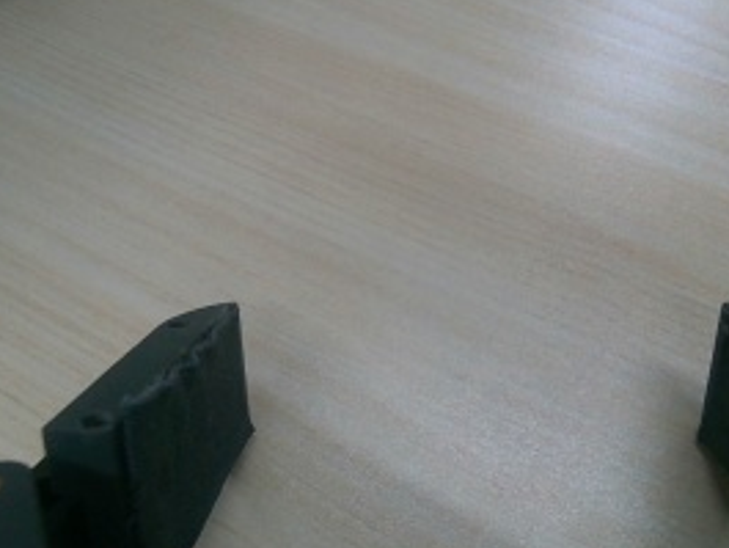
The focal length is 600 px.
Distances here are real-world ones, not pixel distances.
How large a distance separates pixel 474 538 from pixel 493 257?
56 millimetres

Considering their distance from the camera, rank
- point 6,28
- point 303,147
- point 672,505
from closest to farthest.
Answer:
point 672,505
point 303,147
point 6,28

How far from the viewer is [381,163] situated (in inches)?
5.53

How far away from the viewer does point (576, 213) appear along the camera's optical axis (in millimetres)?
129

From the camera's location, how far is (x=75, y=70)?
0.161 meters

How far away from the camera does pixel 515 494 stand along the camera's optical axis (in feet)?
0.327

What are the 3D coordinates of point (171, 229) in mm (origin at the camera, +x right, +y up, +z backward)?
(-41, 9, -134)

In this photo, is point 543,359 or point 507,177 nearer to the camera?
point 543,359

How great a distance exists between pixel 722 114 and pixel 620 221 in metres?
0.045

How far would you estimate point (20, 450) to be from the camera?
4.36 inches

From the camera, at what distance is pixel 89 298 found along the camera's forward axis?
127 mm

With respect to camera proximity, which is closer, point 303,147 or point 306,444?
point 306,444

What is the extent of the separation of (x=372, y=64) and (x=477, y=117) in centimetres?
3.2

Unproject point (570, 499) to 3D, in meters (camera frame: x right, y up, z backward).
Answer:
(0.035, -0.039, -0.098)

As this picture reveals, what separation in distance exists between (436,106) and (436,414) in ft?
0.256

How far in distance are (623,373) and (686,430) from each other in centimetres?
1.5

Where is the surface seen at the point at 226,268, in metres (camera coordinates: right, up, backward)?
(-0.028, 0.001, -0.128)

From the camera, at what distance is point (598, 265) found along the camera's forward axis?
12.1 centimetres

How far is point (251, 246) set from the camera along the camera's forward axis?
13.2 centimetres

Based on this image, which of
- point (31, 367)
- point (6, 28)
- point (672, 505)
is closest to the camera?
point (672, 505)

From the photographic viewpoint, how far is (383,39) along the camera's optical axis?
16.2 centimetres

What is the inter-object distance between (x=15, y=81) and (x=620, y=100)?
15.3 cm

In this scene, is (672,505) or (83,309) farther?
(83,309)
